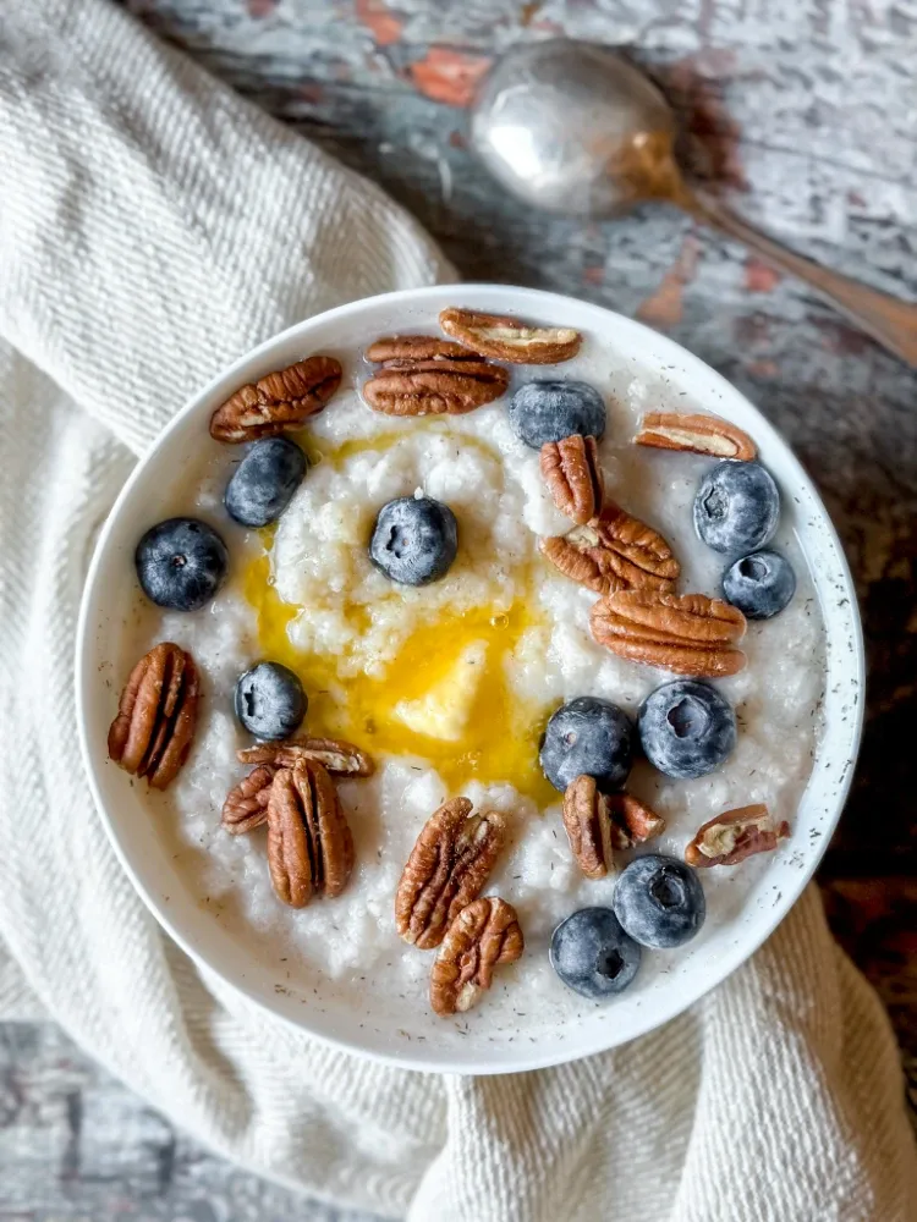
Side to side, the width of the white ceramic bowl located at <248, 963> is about 15 cm.
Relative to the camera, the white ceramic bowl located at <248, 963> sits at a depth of 38 cm.
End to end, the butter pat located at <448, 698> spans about 2 cm.
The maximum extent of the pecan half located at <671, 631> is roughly 3 cm.
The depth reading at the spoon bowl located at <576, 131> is 42 cm.
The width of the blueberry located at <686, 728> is 2 cm.
